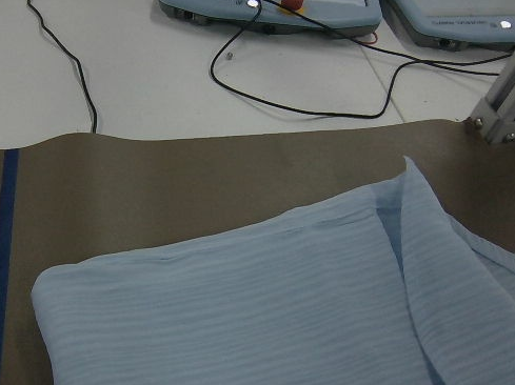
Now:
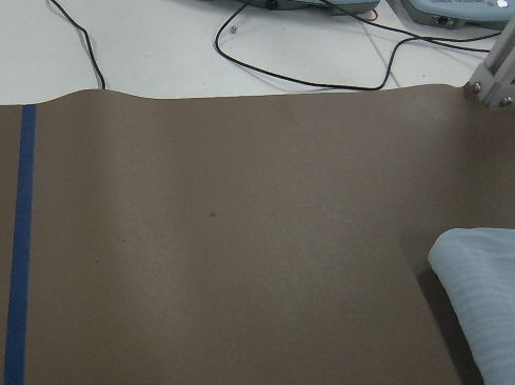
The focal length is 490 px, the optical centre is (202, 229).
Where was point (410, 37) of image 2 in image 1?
[410, 60]
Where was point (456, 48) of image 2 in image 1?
[458, 72]
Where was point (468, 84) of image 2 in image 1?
[469, 119]
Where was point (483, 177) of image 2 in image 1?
[485, 221]
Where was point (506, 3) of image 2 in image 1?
[509, 24]
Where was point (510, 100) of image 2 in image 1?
[513, 136]
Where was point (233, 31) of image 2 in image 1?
[229, 57]
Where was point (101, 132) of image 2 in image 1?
[85, 178]
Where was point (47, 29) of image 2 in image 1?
[40, 59]
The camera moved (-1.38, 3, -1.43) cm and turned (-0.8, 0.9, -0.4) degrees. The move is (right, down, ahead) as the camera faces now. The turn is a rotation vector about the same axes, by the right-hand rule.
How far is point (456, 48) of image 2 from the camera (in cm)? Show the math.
In image 1: (458, 72)
Lens distortion: small
With the camera's turn undone = (458, 72) rotated by (0.8, -0.9, 0.4) degrees = (451, 67)
Parallax in y = 67 − 48 = 19 px
Pixels from centre = 67 − 229 = -162 px
Depth = (focal length × move down − pixels from centre × move ahead) / parallax = (490 × 3 − (-162) × (-1.43)) / 19 = (1470 − 231.66) / 19 = 1238.34 / 19 = 65.2 cm
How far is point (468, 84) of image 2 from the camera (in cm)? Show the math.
In image 1: (469, 119)
Lens distortion: small
With the camera's turn undone = (469, 119) rotated by (0.8, -0.9, 0.4) degrees = (461, 115)
Parallax in y = 115 − 84 = 31 px
Pixels from centre = 115 − 229 = -114 px
Depth = (focal length × move down − pixels from centre × move ahead) / parallax = (490 × 3 − (-114) × (-1.43)) / 31 = (1470 − 163.02) / 31 = 1306.98 / 31 = 42.2 cm
